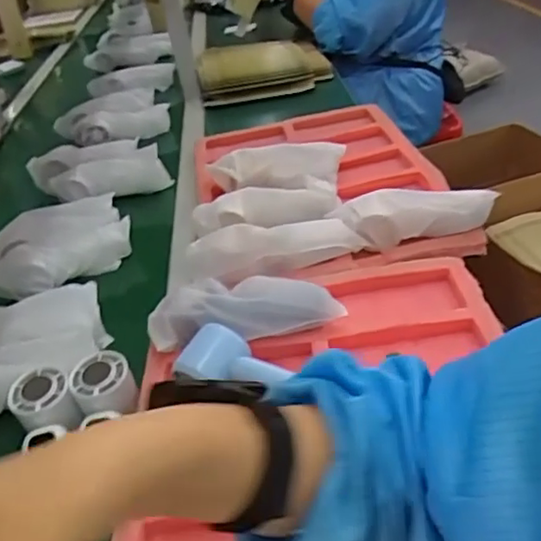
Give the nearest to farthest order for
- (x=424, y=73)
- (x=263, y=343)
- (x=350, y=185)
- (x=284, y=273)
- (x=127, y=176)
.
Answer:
1. (x=263, y=343)
2. (x=284, y=273)
3. (x=350, y=185)
4. (x=127, y=176)
5. (x=424, y=73)

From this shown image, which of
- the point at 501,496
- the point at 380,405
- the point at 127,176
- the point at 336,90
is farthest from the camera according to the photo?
the point at 336,90

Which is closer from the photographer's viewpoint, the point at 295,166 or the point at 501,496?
the point at 501,496

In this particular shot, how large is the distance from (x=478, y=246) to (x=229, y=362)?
33.7 centimetres

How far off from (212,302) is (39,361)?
17.7 cm

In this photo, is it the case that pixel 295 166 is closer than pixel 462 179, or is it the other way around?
pixel 295 166

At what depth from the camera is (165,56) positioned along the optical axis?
1.551 metres

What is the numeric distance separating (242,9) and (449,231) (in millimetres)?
965

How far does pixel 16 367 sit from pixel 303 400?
35.4 cm

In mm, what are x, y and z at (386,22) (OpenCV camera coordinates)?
(261, -559, 1321)

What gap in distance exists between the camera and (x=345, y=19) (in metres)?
1.266

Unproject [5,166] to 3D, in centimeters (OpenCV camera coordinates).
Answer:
(-58.2, -23.0, 133.7)

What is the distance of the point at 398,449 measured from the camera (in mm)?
338

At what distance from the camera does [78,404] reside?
0.556m

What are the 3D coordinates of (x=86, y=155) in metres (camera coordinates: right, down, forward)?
(-0.308, -0.193, 1.013)

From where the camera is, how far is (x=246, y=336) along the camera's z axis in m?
0.576

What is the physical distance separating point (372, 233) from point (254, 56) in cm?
78.8

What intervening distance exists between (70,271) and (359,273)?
0.371 meters

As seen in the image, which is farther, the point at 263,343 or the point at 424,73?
the point at 424,73

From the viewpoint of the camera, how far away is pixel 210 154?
39.64 inches

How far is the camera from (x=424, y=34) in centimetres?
142.0

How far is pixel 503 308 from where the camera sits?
3.730 feet

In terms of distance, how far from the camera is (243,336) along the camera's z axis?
1.888ft
